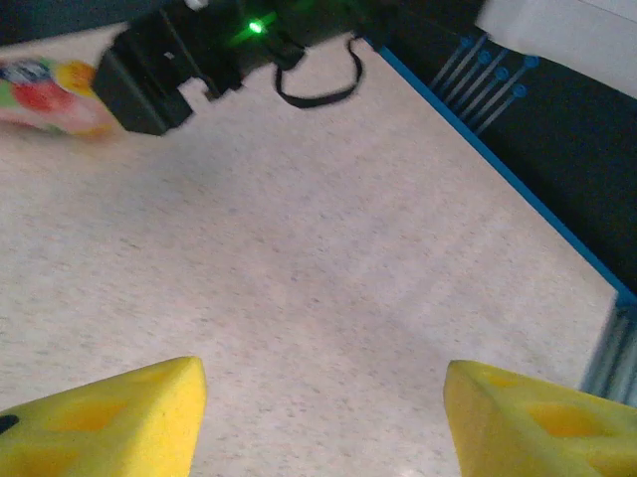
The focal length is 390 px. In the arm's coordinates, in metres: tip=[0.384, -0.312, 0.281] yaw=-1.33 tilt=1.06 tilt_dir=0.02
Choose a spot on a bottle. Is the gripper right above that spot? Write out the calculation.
Bottle: at (44, 94)
Going straight down, the gripper lands at: (201, 441)
Offset right in the picture ≈ -0.182 m
Offset up in the picture ≈ 0.254 m
Picture right, in the arm's axes = (cos(yaw), sin(yaw)) = (cos(-1.33), sin(-1.33)) = (0.238, -0.971)
Picture up, in the arm's axes = (-sin(yaw), cos(yaw)) = (0.971, 0.238)
Move = offset right × picture right + offset up × picture up = -0.182 × (0.238, -0.971) + 0.254 × (0.971, 0.238) = (0.203, 0.237) m
Target = tip + move = (0.384, -0.312) + (0.203, 0.237) = (0.587, -0.075) m
Distance to move = √(0.203² + 0.237²) = 0.312 m
Lined up (within 0.02 m)? 0.312 ≥ 0.02, so no
